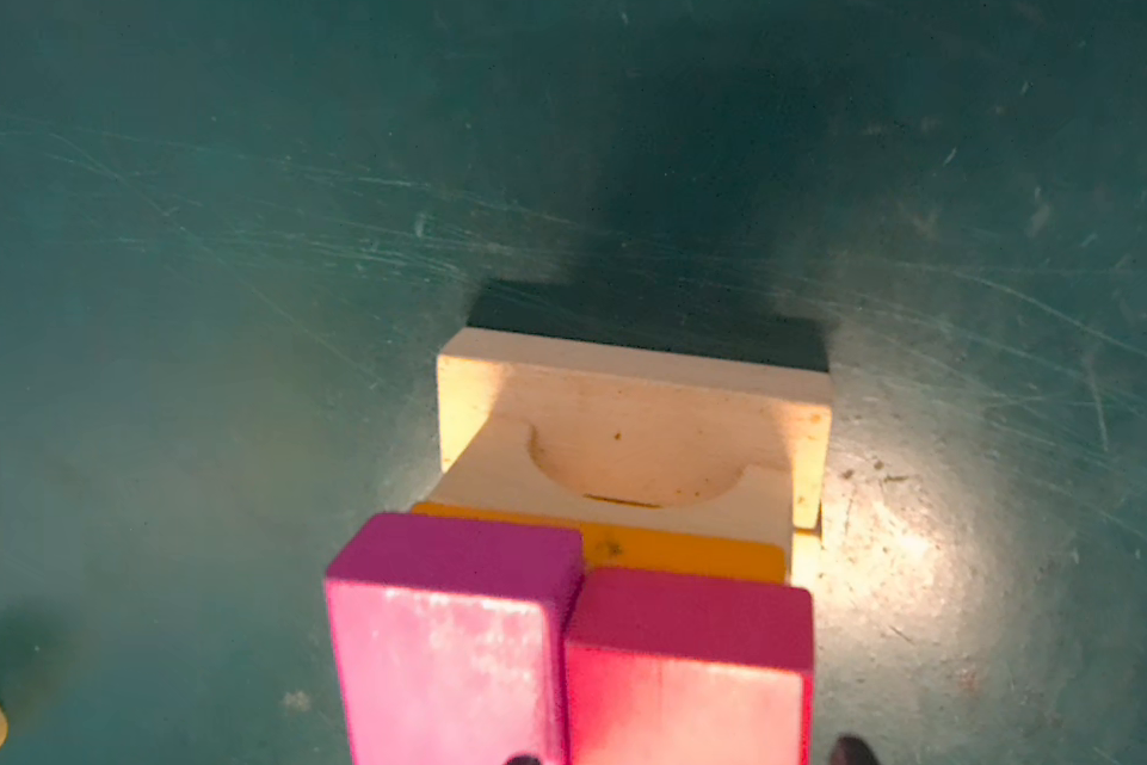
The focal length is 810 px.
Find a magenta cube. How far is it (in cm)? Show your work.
Pixel: (454, 656)
Opposite edges: (334, 648), (562, 666)
Apparent span = √((562 - 334)² + (666 - 648)²) = 229 px
Actual span ≈ 2.9 cm
Depth = focal length × actual span / apparent span = 810 × 2.9 / 229 = 10.3 cm
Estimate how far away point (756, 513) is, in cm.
13.4
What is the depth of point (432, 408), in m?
0.174
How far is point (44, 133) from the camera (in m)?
0.166
